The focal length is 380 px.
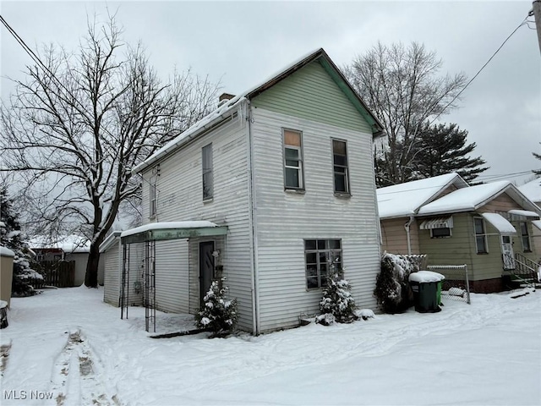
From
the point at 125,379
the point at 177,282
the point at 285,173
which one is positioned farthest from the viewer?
the point at 177,282

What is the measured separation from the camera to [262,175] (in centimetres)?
983

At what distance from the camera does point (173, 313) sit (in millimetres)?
12969

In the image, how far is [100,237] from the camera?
22.1 meters

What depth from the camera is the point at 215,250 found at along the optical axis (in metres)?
10.8

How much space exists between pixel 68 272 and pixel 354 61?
28.4 m

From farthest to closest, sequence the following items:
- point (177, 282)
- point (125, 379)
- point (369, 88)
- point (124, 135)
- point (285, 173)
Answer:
point (369, 88), point (124, 135), point (177, 282), point (285, 173), point (125, 379)

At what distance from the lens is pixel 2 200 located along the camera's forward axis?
1852 centimetres

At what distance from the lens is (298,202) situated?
34.5 ft

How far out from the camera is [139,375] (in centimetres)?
630

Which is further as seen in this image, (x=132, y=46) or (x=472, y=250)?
(x=132, y=46)

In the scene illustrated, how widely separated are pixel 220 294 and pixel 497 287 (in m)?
12.2

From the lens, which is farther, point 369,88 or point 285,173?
point 369,88

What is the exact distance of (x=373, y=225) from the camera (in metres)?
12.3

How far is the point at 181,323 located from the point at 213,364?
429 centimetres

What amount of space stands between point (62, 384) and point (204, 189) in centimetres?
689

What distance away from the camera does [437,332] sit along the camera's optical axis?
29.4ft

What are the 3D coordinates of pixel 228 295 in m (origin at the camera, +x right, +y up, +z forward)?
(-1.14, -2.53, 10.27)

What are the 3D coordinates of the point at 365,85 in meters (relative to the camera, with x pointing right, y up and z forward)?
(8.30, 10.29, 32.75)

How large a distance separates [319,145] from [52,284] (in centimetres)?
2040

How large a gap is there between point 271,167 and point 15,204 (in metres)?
16.9

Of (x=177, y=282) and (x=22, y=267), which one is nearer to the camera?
(x=177, y=282)

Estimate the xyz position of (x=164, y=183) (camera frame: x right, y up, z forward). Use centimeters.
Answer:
(-414, 74, 1466)
